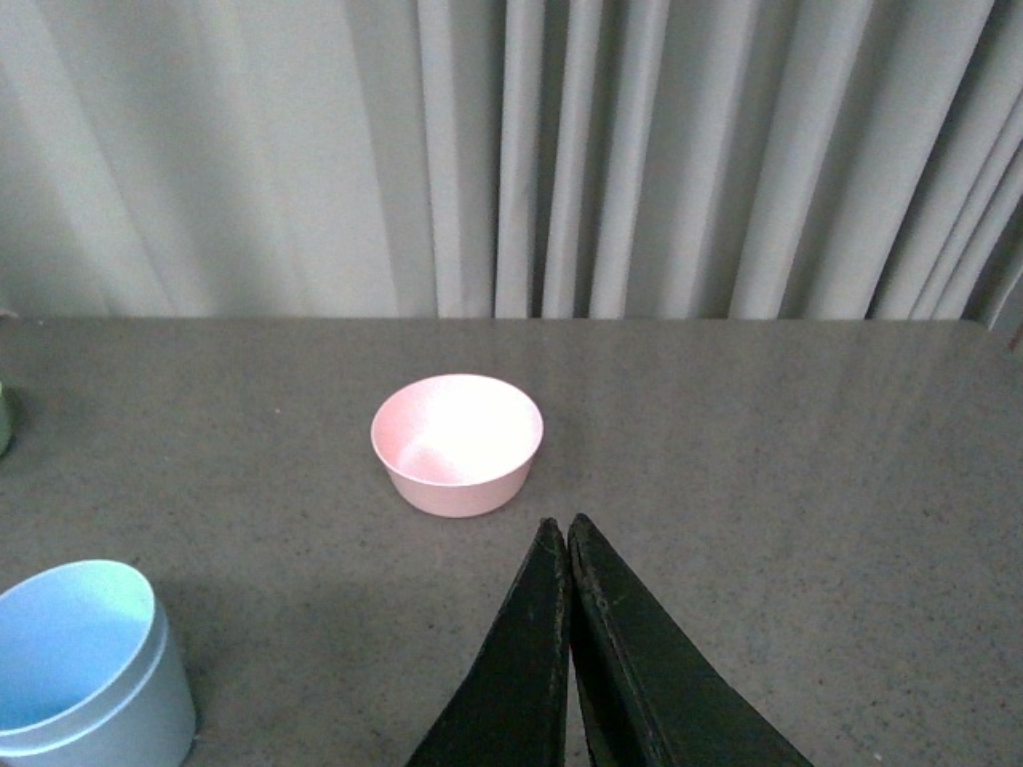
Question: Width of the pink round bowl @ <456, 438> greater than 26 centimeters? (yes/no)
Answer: No.

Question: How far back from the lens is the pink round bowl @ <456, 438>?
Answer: 502 millimeters.

